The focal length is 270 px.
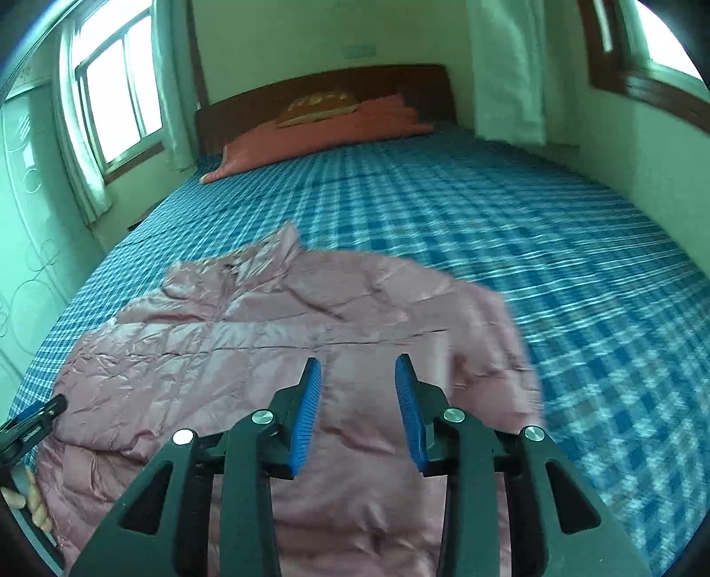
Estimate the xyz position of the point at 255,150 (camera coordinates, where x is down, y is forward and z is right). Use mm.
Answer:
(-643, 1009, -454)

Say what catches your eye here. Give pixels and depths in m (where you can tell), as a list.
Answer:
- window [119,89]
- plaid sheet [555,266]: 0.262 m

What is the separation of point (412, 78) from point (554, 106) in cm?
98.7

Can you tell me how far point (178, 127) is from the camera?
1.110 m

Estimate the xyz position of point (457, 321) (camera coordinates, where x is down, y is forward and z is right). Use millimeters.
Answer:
(17, 187, 71)

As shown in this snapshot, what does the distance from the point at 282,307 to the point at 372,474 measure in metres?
0.167

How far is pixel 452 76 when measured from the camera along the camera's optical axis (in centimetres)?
102.2

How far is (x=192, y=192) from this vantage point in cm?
90.6

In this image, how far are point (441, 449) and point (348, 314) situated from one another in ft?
0.547

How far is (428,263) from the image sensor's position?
0.296 m

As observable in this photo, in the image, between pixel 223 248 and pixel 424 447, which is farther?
pixel 223 248

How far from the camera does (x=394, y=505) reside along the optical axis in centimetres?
11.1

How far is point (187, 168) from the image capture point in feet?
4.315

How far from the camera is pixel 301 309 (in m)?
0.242

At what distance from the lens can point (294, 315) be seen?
0.776 feet

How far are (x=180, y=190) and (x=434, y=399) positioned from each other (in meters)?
1.392

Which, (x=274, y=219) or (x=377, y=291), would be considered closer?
(x=377, y=291)

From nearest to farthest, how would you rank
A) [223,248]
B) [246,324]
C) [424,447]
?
[424,447], [246,324], [223,248]
